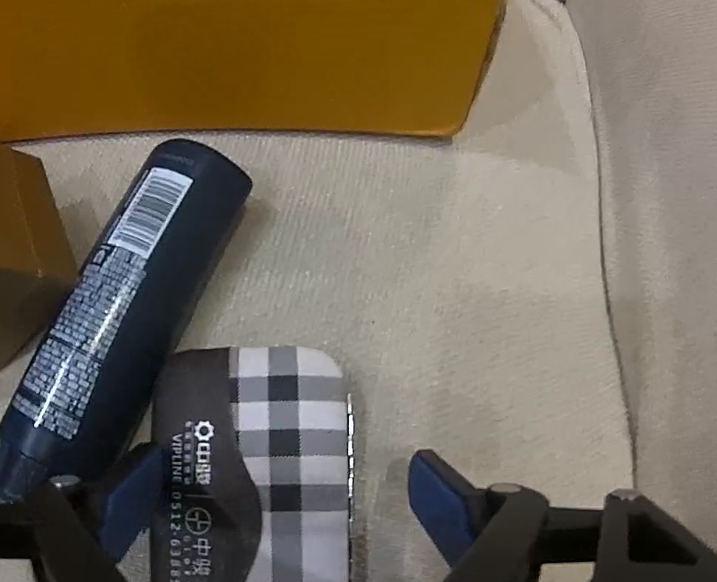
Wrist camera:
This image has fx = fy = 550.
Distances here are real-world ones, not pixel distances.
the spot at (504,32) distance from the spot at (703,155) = 14.0 centimetres
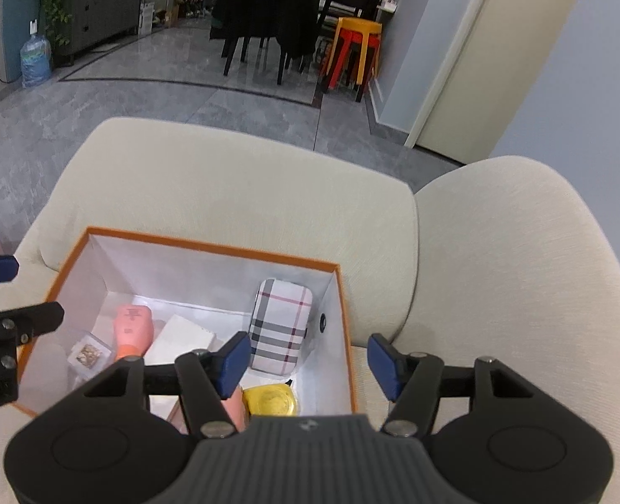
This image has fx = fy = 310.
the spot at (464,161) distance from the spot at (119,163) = 185.0 centimetres
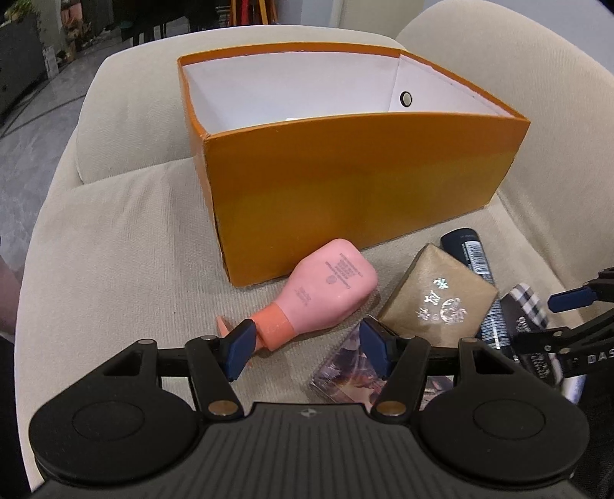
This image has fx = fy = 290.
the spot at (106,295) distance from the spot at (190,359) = 14.5 centimetres
